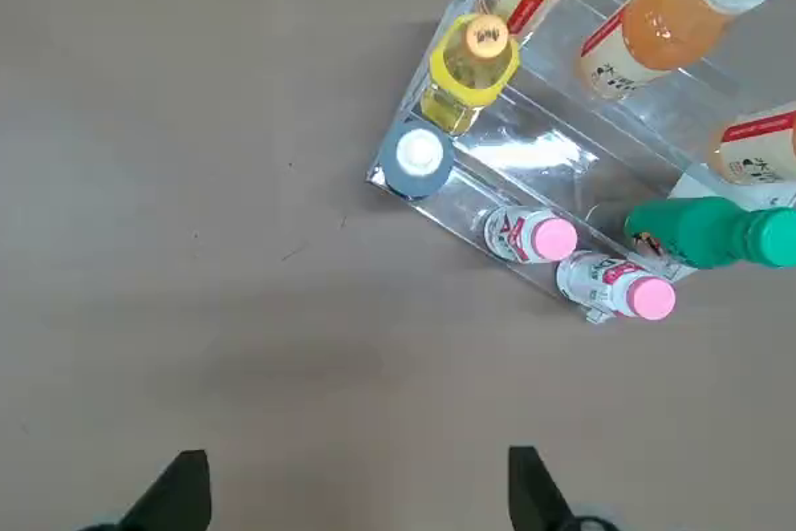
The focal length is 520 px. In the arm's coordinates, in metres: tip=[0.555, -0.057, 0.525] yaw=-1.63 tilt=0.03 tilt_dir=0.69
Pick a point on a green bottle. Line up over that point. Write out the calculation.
Green bottle: at (706, 232)
Where the gripper would land: (393, 275)
Offset right in the image ≈ 0.271 m
Offset up in the image ≈ 0.057 m
Image right, in the arm's axes = (cos(yaw), sin(yaw)) = (cos(-1.63), sin(-1.63)) = (-0.059, -0.998)
Image up, in the arm's axes = (-sin(yaw), cos(yaw)) = (0.998, -0.059)
Move = offset right × image right + offset up × image up = 0.271 × (-0.059, -0.998) + 0.057 × (0.998, -0.059) = (0.041, -0.274) m
New position = tip + move = (0.555, -0.057) + (0.041, -0.274) = (0.596, -0.331) m
Length of the move = √(0.041² + (-0.274)²) = 0.277 m
Lined up already (within 0.02 m)? 0.277 ≥ 0.02, so no
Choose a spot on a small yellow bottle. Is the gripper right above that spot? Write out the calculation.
Small yellow bottle: at (474, 60)
Where the gripper would land: (393, 275)
Offset right in the image ≈ 0.063 m
Offset up in the image ≈ 0.179 m
Image right, in the arm's axes = (cos(yaw), sin(yaw)) = (cos(-1.63), sin(-1.63)) = (-0.059, -0.998)
Image up, in the arm's axes = (-sin(yaw), cos(yaw)) = (0.998, -0.059)
Move = offset right × image right + offset up × image up = 0.063 × (-0.059, -0.998) + 0.179 × (0.998, -0.059) = (0.175, -0.073) m
New position = tip + move = (0.555, -0.057) + (0.175, -0.073) = (0.730, -0.130) m
Length of the move = √(0.175² + (-0.073)²) = 0.190 m
Lined up (within 0.02 m)? 0.190 ≥ 0.02, so no
